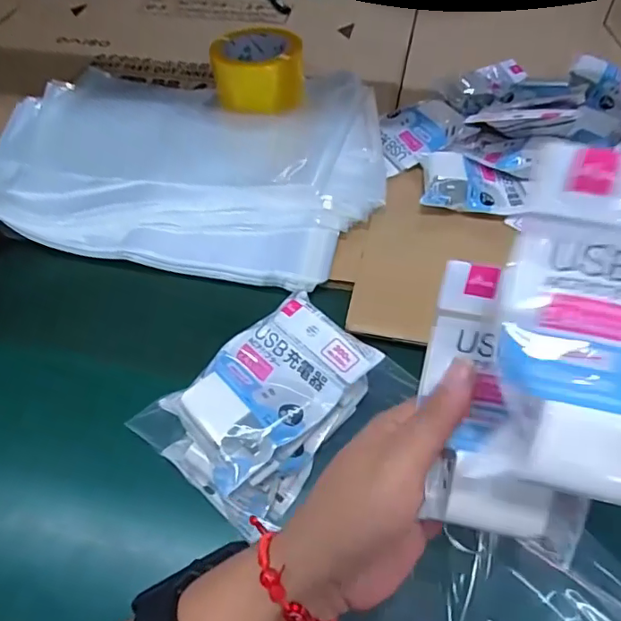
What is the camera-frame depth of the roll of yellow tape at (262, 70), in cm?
62.9
